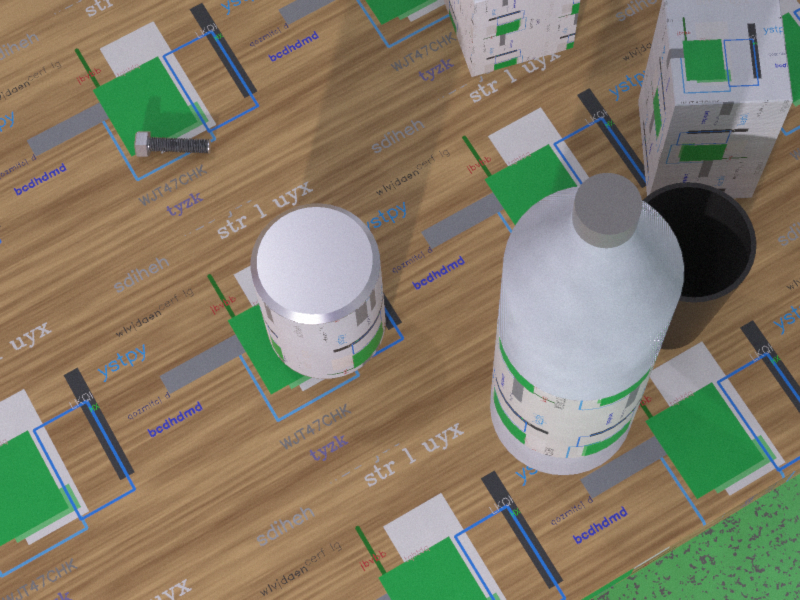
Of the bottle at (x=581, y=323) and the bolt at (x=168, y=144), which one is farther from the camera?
The bolt.
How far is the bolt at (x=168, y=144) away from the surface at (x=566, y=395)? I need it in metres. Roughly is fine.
0.36 meters.
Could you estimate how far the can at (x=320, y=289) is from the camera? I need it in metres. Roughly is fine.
0.96 meters.
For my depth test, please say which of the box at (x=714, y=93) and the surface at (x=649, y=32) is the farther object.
The surface at (x=649, y=32).
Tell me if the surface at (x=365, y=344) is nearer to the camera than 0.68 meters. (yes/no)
No.
